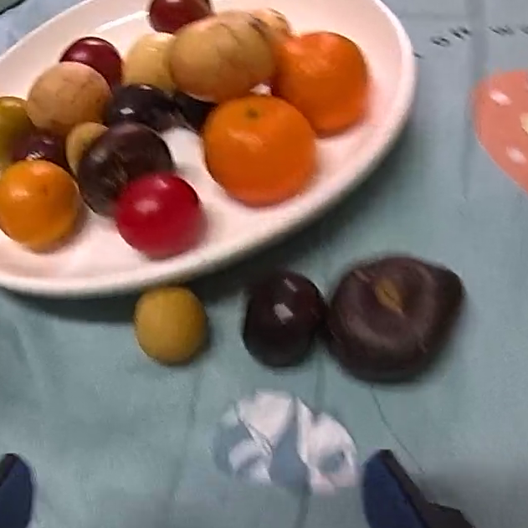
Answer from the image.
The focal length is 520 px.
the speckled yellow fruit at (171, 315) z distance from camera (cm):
17.2
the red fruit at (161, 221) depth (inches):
7.3
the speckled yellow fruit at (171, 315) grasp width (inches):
1.0
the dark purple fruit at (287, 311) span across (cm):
2.5
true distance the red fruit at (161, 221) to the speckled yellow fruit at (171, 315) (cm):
3.7
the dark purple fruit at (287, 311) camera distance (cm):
16.2
